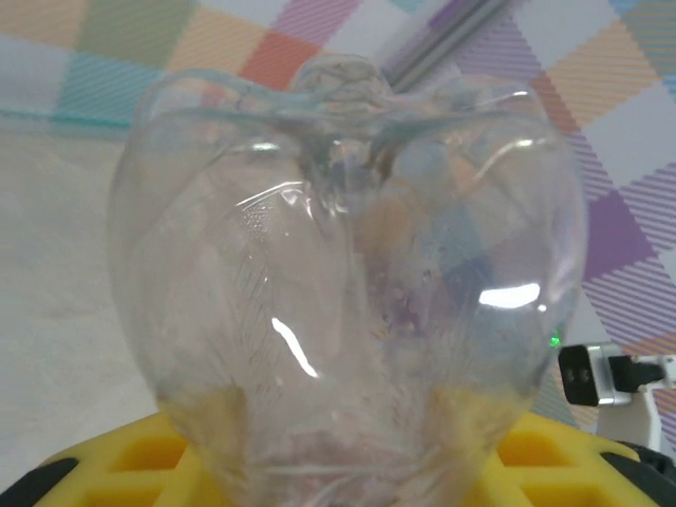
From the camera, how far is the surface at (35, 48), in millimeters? Roughly 360 millimeters.
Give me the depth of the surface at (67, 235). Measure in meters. Roughly 0.380 meters.
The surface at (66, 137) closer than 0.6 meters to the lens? Yep.
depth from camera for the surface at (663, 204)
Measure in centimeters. Roughly 47.1 centimeters.
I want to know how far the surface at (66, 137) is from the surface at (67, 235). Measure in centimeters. Roughly 11.2 centimeters.
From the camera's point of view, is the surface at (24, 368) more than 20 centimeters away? Yep.
